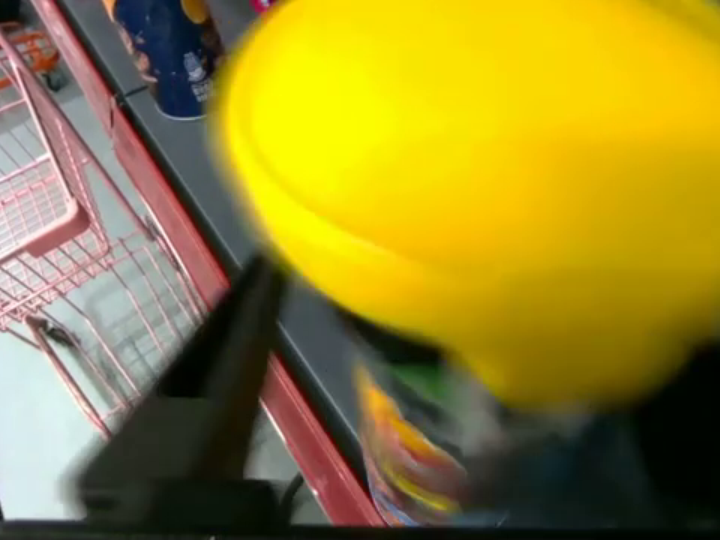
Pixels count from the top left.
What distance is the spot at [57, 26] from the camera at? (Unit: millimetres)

Roughly 519 millimetres.

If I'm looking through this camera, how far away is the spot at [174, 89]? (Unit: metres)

Roughly 0.375 metres.

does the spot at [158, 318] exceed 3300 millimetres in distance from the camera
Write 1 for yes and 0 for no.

0

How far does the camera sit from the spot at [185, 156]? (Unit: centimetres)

Roughly 37.5 centimetres.

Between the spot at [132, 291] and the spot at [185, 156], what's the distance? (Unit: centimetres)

Roughly 119.6 centimetres.

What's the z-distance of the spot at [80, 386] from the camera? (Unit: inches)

Roughly 52.7 inches.

